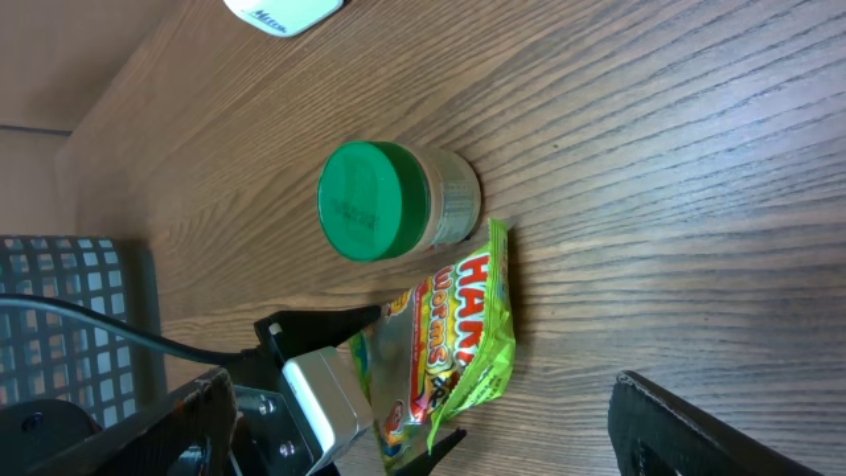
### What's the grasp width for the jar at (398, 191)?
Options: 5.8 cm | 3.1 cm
5.8 cm

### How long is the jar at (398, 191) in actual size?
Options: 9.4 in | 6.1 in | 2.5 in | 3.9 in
3.9 in

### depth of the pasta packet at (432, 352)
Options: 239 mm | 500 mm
239 mm

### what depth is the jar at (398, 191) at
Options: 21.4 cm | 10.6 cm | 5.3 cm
21.4 cm

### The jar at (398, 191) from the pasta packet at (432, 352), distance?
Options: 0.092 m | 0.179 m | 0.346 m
0.092 m

